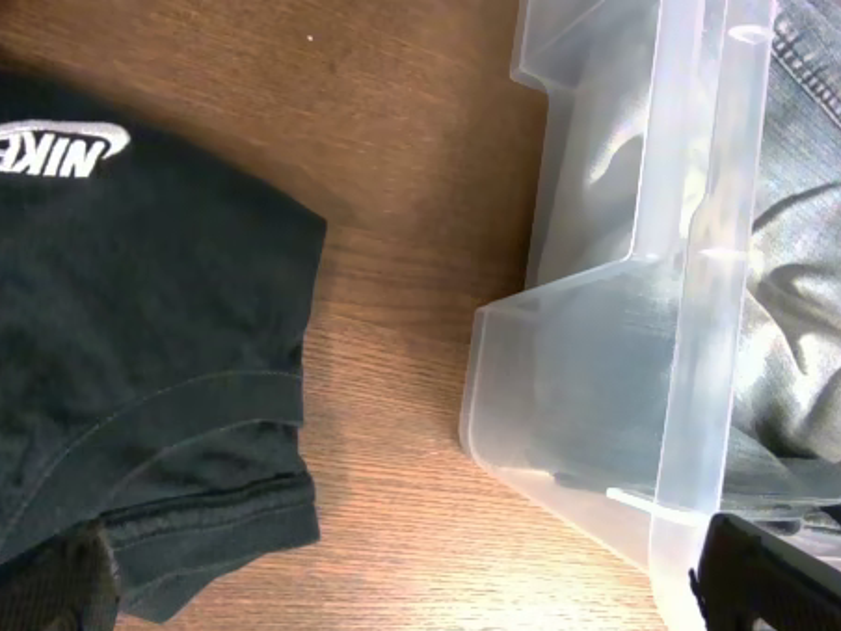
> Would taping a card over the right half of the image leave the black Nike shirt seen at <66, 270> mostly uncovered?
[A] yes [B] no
A
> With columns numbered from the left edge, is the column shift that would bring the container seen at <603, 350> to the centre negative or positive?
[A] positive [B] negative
B
